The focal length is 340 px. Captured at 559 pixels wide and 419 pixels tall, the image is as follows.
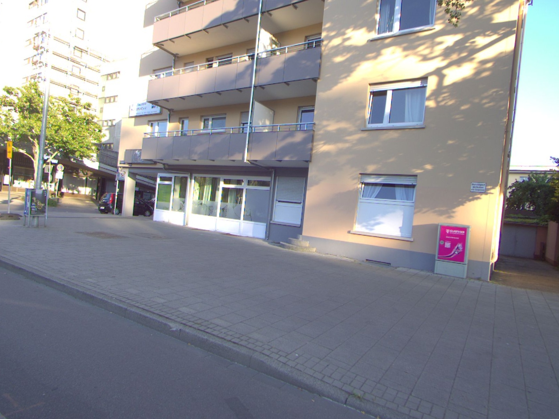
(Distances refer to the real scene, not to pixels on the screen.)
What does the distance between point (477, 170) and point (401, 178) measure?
6.47 ft

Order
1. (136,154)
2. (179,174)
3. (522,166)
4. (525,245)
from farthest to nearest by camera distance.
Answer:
1. (522,166)
2. (525,245)
3. (136,154)
4. (179,174)

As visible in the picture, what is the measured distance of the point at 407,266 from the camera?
1001cm

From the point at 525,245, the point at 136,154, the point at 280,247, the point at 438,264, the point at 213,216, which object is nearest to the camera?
the point at 438,264

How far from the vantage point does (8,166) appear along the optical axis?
4050 cm

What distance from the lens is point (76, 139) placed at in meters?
30.0

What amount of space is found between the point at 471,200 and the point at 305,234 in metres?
5.12

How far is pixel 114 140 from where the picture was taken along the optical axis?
5229 cm

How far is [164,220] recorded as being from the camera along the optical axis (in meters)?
18.6

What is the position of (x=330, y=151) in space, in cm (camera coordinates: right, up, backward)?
(171, 186, -1162)

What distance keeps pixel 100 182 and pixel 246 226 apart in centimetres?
3807

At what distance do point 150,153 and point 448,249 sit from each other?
13516 mm

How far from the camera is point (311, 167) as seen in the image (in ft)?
39.2

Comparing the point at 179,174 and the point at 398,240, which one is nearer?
the point at 398,240

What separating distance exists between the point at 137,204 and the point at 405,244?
20.9m

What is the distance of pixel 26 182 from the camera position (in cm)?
4261

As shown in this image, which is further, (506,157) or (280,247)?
(280,247)

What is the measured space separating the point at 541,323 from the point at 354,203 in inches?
239

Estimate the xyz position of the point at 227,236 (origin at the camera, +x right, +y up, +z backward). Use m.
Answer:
(-2.17, -1.08, -14.45)

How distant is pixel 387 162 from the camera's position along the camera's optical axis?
34.5ft

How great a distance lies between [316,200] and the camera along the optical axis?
38.8 feet

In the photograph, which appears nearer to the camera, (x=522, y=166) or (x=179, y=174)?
(x=179, y=174)

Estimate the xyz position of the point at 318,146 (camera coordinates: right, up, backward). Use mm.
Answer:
(1335, 2076, -11864)
